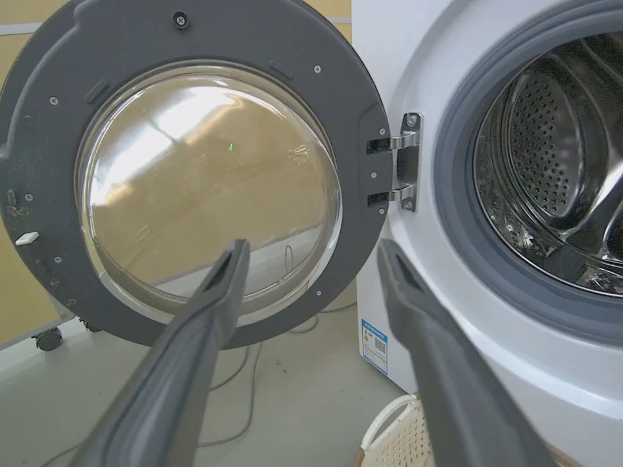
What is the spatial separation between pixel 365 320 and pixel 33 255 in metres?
0.55

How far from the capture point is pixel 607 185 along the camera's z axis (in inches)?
22.72

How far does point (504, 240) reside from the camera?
0.47 m

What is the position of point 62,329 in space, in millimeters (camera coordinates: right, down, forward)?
(-724, 281, 893)

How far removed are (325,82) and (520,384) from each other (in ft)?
1.51

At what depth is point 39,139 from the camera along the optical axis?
30.8cm

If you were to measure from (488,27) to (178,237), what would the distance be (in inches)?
15.71

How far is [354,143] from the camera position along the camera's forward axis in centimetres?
40.2

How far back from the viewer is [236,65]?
0.33m

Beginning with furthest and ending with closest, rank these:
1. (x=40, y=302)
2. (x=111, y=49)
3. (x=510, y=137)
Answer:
(x=40, y=302) → (x=510, y=137) → (x=111, y=49)

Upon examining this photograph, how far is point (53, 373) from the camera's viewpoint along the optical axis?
30.48 inches

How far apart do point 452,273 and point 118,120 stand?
1.519 feet

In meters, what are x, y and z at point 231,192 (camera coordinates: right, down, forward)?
(-0.088, -0.045, 0.348)

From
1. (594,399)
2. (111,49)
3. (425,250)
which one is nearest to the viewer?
(111,49)

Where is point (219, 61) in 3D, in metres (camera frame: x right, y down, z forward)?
(-0.096, -0.178, 0.323)

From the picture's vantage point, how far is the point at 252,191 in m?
0.35

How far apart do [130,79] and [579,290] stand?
556 mm

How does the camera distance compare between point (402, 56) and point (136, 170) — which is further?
point (402, 56)

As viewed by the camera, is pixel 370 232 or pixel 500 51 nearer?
pixel 500 51

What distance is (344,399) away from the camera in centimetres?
67.2

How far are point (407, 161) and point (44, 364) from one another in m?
1.01

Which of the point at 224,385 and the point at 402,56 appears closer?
the point at 402,56

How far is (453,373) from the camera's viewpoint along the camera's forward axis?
0.215ft
